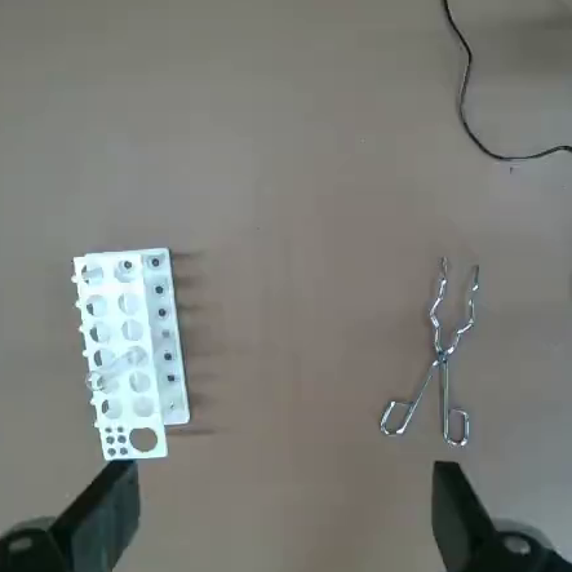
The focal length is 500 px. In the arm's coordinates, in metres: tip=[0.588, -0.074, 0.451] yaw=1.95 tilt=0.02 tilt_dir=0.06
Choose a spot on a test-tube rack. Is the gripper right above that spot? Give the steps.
Test-tube rack: at (128, 355)
Where the gripper would land: (318, 291)
Gap right in the image ≈ -0.196 m
Gap up in the image ≈ -0.054 m
Image right, in the arm's axes = (cos(yaw), sin(yaw)) = (cos(1.95), sin(1.95)) = (-0.370, 0.929)
Image up, in the arm's axes = (-sin(yaw), cos(yaw)) = (-0.929, -0.370)
Move = gap right × image right + gap up × image up = -0.196 × (-0.370, 0.929) + (-0.054) × (-0.929, -0.370) = (0.123, -0.162) m
New position = tip + move = (0.588, -0.074) + (0.123, -0.162) = (0.711, -0.236) m
Length of the move = √(0.123² + (-0.162)²) = 0.203 m
Lined up (within 0.02 m)? 0.203 ≥ 0.02, so no
